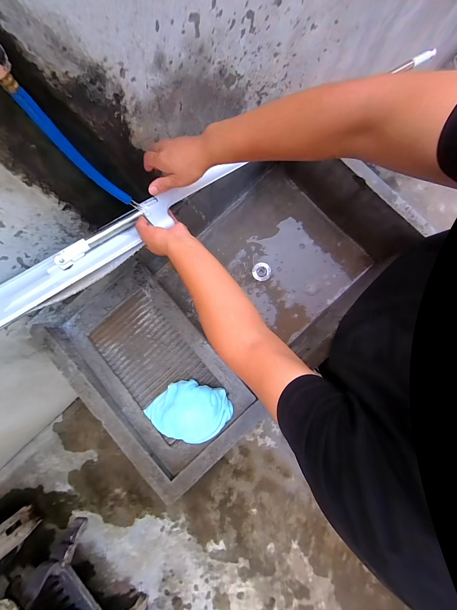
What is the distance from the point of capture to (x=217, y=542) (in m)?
1.246

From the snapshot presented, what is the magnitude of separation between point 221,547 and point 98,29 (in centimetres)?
181.2

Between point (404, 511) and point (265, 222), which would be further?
point (265, 222)

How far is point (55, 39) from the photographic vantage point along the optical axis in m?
0.278

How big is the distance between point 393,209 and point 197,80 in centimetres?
49.6

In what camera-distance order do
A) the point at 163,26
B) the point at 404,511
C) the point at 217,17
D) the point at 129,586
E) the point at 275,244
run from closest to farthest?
the point at 404,511 < the point at 163,26 < the point at 217,17 < the point at 275,244 < the point at 129,586

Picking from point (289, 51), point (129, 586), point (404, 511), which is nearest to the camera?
point (404, 511)

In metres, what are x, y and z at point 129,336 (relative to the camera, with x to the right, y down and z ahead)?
(-0.253, 0.081, 0.628)

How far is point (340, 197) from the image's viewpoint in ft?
2.229

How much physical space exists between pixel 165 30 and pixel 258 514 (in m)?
1.761

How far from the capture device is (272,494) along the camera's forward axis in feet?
4.220

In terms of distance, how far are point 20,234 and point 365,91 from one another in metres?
0.542

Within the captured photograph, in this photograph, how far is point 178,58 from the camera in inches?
15.25

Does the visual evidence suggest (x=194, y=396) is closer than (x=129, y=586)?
Yes

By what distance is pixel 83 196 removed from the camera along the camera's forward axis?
0.456m

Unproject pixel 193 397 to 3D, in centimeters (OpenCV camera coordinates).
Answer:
(-7.8, 20.3, 54.4)

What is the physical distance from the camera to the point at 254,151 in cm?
35.0

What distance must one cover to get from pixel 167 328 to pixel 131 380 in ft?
0.497

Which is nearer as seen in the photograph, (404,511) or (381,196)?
(404,511)

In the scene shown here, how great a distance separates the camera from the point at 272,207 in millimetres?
794

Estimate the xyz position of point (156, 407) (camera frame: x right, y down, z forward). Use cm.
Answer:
(-16.9, 24.1, 57.8)

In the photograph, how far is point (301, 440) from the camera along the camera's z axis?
274 millimetres

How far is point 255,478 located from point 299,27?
165.4 cm
